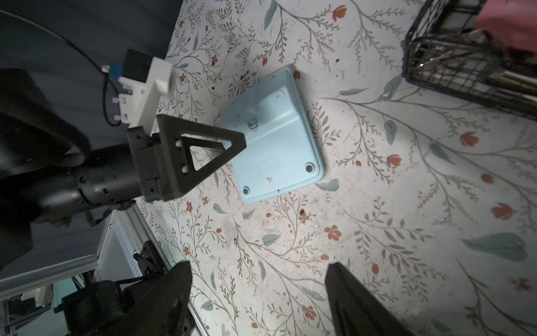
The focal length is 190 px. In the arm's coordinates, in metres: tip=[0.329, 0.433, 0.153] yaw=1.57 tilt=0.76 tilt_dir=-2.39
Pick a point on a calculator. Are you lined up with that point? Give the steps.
Calculator: pixel (276, 139)
Going straight down, the gripper lands at: (329, 219)
Error right in the picture ≈ -0.057 m
Error up in the picture ≈ 0.088 m
Picture right, in the arm's axes = (cos(yaw), sin(yaw)) = (cos(1.57), sin(1.57)) = (0.001, 1.000)
Picture up, in the arm's axes = (-sin(yaw), cos(yaw)) = (-1.000, 0.001)
Move = error right × picture right + error up × picture up = -0.057 × (0.001, 1.000) + 0.088 × (-1.000, 0.001) = (-0.088, -0.057) m
Goal = tip + move = (0.329, 0.433) + (-0.088, -0.057) = (0.241, 0.376) m
Distance to move = √((-0.088)² + (-0.057)²) = 0.105 m
Lined up (within 0.02 m)? 0.105 ≥ 0.02, so no
